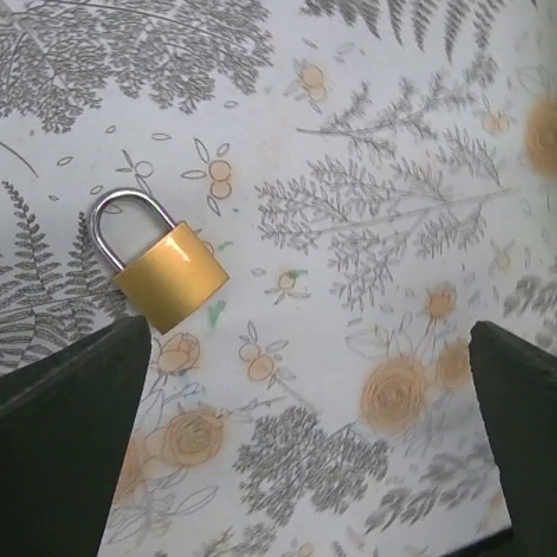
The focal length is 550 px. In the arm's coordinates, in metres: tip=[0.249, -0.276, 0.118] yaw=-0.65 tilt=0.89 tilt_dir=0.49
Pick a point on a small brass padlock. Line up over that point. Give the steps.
Small brass padlock: at (171, 281)
Spot straight below the gripper: (216, 293)
Offset right in the image ≈ -0.018 m
Offset up in the image ≈ 0.006 m
Image right, in the arm's axes = (cos(yaw), sin(yaw)) = (cos(-0.65), sin(-0.65)) = (0.796, -0.605)
Image up, in the arm's axes = (-sin(yaw), cos(yaw)) = (0.605, 0.796)
Move = offset right * image right + offset up * image up = -0.018 * (0.796, -0.605) + 0.006 * (0.605, 0.796) = (-0.011, 0.016) m
Target = tip + move = (0.249, -0.276) + (-0.011, 0.016) = (0.238, -0.260) m
Distance to move = sqrt((-0.011)^2 + 0.016^2) = 0.019 m
Lined up to begin with (within 0.02 m)? 0.019 < 0.02, so yes
